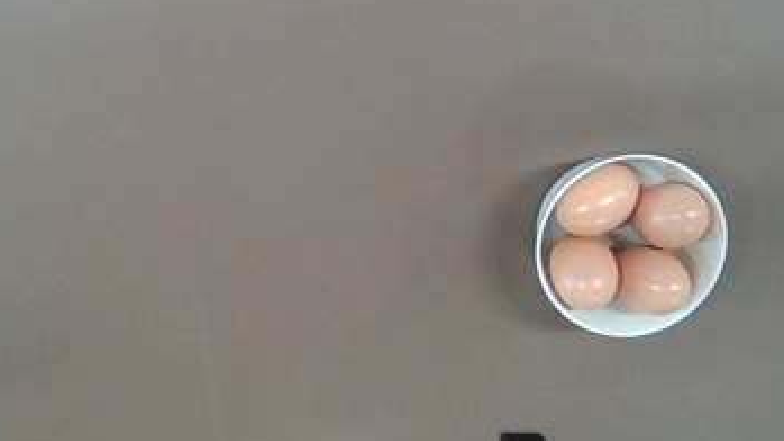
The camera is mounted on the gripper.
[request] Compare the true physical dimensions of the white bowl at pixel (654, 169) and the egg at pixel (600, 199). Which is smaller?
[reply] The egg
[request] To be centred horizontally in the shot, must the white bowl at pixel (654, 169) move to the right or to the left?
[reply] Left
